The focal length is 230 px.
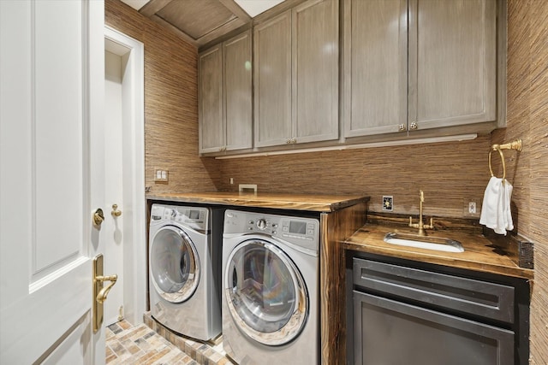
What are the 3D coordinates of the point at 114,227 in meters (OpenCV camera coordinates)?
(-1.40, 0.40, 2.05)

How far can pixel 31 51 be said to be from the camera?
464 millimetres

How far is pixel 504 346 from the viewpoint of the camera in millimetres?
968

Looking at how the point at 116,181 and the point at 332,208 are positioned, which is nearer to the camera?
the point at 332,208

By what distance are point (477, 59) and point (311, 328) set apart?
66.8 inches

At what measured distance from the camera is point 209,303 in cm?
167

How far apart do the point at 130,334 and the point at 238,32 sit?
2.81 meters

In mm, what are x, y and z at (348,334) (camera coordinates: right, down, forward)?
(418, 850, 1301)

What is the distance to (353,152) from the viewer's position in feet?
6.58

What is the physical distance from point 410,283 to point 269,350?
34.5 inches

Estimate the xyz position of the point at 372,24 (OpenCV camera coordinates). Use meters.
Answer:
(0.65, -1.05, 1.55)

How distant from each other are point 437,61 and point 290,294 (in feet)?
5.19

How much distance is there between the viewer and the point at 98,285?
0.70m

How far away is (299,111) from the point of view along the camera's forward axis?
187 centimetres

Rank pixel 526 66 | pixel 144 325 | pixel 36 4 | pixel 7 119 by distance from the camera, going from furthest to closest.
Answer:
pixel 144 325
pixel 526 66
pixel 36 4
pixel 7 119

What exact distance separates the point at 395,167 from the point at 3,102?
6.60 ft

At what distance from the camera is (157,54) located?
218 centimetres

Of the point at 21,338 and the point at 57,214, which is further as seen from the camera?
the point at 57,214

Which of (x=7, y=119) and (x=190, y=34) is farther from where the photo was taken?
(x=190, y=34)

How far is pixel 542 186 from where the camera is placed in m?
0.88

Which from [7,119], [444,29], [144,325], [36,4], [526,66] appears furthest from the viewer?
[144,325]

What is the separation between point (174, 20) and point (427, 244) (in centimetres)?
275

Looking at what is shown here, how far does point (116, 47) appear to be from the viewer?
76.7 inches
